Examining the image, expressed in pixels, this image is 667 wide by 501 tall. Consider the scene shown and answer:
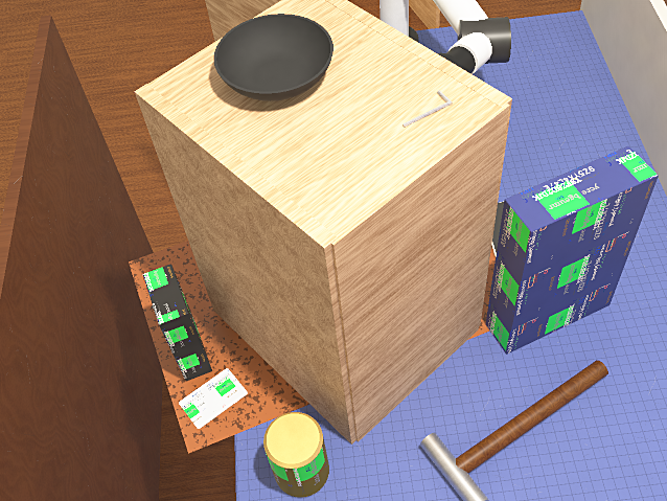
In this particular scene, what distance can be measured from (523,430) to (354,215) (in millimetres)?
477

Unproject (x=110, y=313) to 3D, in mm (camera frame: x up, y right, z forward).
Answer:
(-129, -458, 1651)

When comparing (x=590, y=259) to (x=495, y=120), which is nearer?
(x=495, y=120)

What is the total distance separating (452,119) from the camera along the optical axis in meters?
0.82

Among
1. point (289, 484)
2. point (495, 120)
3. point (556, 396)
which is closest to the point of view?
point (495, 120)

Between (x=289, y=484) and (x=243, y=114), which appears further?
(x=289, y=484)

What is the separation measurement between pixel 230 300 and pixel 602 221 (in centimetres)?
50.5

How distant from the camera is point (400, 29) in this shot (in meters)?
1.50

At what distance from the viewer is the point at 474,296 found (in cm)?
109.0

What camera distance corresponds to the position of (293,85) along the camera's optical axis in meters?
0.86

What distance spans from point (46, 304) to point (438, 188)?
75.9 cm

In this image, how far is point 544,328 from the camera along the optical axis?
1.15m

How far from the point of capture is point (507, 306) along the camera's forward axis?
108.5 cm

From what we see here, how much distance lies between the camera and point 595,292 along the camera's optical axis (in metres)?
1.14

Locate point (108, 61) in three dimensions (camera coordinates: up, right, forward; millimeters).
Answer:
(658, -783, 2796)

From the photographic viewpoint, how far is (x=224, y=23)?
1.20 meters

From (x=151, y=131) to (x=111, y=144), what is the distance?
1715mm
